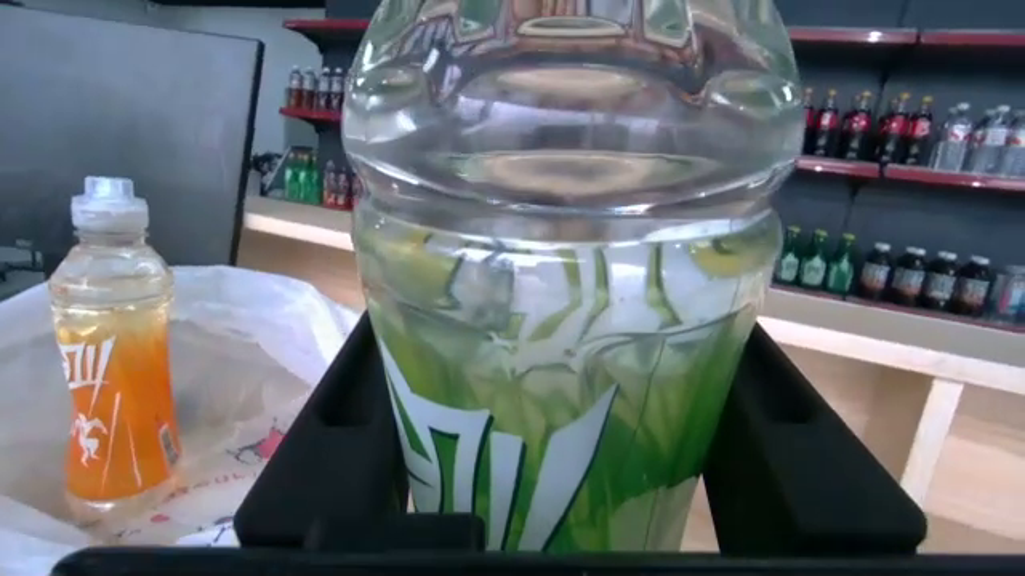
1. How long is the orange bottle at (111, 368), measured along its longest visible side, in cm?
Roughly 22.9 cm at its longest.
